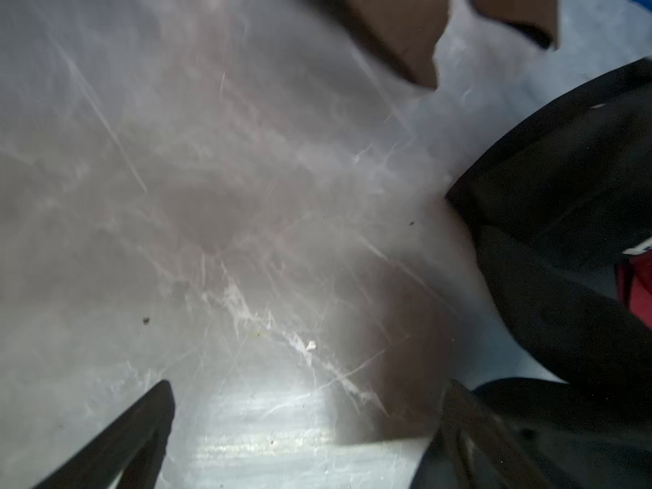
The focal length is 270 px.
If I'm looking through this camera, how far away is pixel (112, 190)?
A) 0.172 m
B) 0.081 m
A) 0.172 m
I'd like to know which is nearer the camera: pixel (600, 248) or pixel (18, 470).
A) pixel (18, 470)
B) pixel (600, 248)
A) pixel (18, 470)
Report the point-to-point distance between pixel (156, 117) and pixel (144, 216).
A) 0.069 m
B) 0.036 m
A) 0.069 m
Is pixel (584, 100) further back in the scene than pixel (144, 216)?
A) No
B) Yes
B) Yes
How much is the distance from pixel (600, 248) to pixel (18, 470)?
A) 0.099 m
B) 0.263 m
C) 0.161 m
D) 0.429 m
D) 0.429 m
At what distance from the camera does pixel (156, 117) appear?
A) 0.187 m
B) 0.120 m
A) 0.187 m
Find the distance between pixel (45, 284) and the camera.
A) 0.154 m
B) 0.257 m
A) 0.154 m
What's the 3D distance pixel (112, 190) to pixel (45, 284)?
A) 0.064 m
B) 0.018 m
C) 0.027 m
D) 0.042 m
A) 0.064 m
